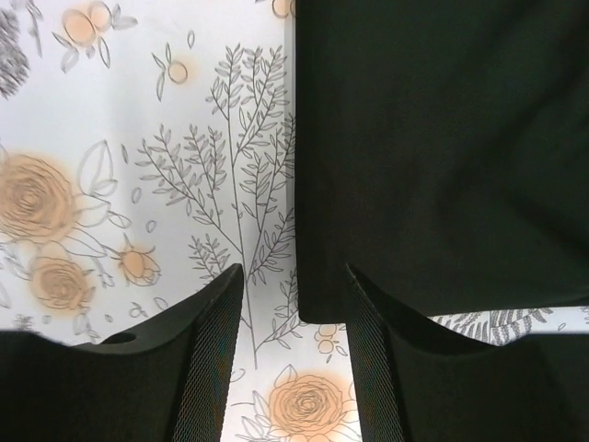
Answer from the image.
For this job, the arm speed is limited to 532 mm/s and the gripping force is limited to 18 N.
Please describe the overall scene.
A dark piece of fabric lies on a white surface decorated with orange flowers and grey leafy sprigs. Two dark gripper fingers extend into view from the bottom of the photo, near a corner of the fabric.
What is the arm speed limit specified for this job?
532 mm/s.
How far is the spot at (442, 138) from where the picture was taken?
16cm.
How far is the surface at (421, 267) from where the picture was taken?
That's 18cm.
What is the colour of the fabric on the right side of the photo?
Black or very dark green.
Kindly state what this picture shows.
The picture shows a gripper positioned near the corner of a dark cloth resting on a floral-patterned surface.
